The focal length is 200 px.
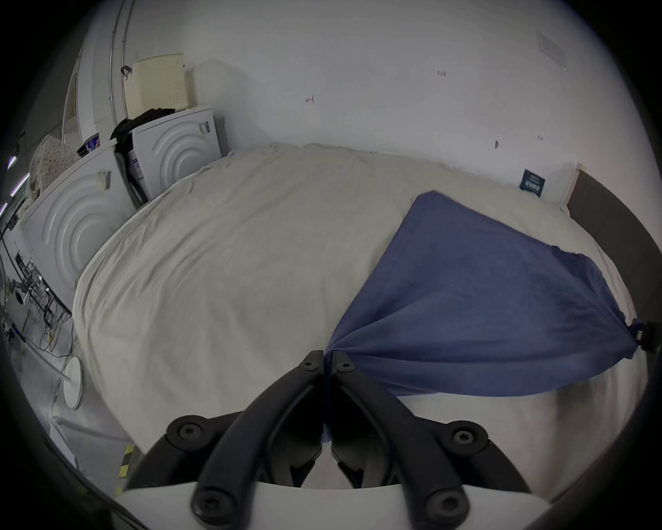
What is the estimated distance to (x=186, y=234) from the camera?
32.6 cm

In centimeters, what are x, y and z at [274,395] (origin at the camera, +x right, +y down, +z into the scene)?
(-2.2, 5.0, 6.3)

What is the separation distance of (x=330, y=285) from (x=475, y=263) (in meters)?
0.232

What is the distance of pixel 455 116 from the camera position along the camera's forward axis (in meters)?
0.623

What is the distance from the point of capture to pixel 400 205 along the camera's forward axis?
0.377 meters

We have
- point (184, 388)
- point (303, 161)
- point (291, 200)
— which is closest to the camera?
point (184, 388)

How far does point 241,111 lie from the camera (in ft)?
2.903

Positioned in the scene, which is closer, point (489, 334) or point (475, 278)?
point (489, 334)

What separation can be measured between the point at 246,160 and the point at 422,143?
0.825 metres

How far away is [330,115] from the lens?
32.18 inches

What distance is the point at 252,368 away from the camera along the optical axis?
0.549ft

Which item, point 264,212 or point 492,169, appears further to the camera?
point 492,169

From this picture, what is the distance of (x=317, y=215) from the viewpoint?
1.150 feet

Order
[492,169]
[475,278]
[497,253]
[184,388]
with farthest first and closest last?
[492,169] > [497,253] > [475,278] > [184,388]

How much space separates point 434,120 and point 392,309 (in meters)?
0.974

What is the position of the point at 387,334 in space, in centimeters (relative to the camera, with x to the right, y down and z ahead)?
(5.5, 6.6, 17.9)

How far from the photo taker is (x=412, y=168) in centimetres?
60.0

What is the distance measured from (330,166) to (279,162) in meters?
0.204

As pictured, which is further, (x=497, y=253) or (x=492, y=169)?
(x=492, y=169)

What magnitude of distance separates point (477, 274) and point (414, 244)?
11.0 centimetres

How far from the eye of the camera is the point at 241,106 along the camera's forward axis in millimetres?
859

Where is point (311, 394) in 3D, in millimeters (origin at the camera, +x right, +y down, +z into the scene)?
(-8, 54, 71)

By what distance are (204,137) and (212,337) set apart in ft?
3.947
